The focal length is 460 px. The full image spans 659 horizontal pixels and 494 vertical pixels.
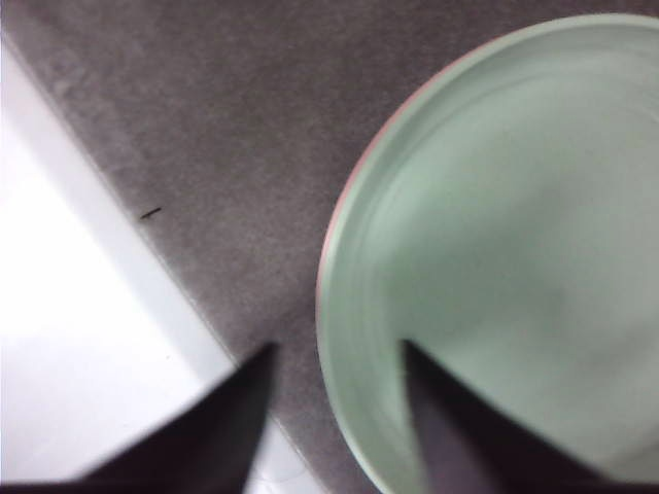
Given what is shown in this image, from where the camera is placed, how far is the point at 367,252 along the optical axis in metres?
0.181

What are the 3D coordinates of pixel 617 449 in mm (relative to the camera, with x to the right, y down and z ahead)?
(124, 91, 207)

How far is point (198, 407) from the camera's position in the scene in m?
0.087

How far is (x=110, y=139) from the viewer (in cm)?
18.4

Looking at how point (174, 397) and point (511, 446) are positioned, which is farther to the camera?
point (174, 397)

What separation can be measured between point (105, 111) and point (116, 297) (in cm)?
7.4

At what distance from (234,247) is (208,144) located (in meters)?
0.043

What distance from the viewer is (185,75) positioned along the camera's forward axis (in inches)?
7.22

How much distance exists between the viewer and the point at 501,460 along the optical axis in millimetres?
70

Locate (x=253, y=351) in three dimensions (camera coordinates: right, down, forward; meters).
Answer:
(-0.036, 0.045, 0.198)

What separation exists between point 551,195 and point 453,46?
0.243 ft

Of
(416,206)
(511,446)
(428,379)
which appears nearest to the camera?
(511,446)

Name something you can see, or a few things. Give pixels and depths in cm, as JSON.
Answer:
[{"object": "green plate", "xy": [515, 237], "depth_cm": 19.7}]

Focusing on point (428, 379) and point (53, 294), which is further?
point (53, 294)

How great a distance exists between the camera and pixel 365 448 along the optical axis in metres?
0.177

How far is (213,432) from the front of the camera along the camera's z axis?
79 millimetres

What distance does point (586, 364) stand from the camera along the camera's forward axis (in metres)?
0.207

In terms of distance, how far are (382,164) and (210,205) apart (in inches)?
2.87
